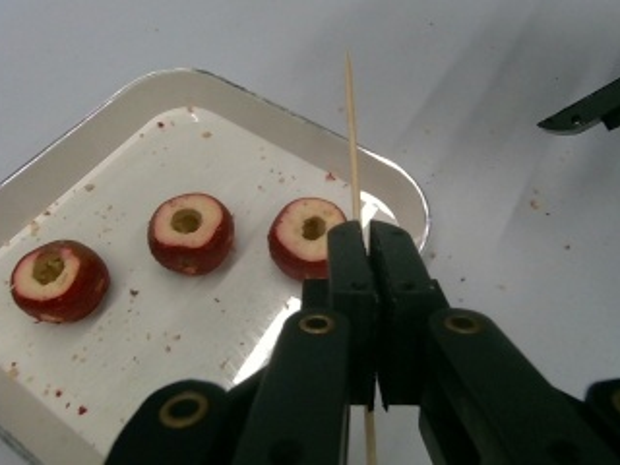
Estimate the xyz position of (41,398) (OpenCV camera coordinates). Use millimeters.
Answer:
(-89, 55, 140)

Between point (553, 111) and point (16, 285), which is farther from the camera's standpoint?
point (553, 111)

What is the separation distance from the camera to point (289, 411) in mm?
52

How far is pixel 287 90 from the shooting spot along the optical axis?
0.719ft

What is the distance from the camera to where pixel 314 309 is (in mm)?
73

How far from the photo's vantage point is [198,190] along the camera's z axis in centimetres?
18.2

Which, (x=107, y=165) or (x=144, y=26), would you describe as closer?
(x=107, y=165)

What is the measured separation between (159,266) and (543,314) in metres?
0.149

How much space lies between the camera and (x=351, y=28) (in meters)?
0.247

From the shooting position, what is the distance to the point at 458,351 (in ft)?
0.202

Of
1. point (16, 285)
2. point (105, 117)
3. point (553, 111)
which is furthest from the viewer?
point (553, 111)

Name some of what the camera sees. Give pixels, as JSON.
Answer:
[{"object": "thin wooden skewer", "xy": [353, 146]}]

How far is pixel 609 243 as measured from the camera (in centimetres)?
17.4

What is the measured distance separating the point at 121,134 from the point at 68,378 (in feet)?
0.352

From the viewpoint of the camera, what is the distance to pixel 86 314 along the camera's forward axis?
0.497 ft

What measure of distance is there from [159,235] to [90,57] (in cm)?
14.4

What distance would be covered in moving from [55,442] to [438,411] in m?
0.120

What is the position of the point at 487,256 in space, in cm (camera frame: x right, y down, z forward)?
(7.3, 1.0, 17.1)
